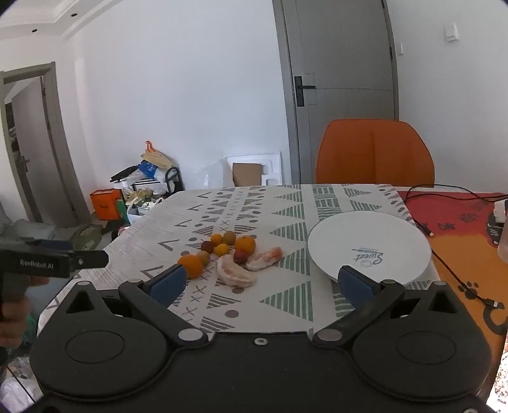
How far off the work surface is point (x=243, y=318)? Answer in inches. 0.0
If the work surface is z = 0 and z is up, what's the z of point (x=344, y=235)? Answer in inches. 0.6
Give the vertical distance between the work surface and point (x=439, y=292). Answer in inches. 8.3
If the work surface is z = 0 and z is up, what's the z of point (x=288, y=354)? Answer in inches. 8.9
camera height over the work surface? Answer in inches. 11.0
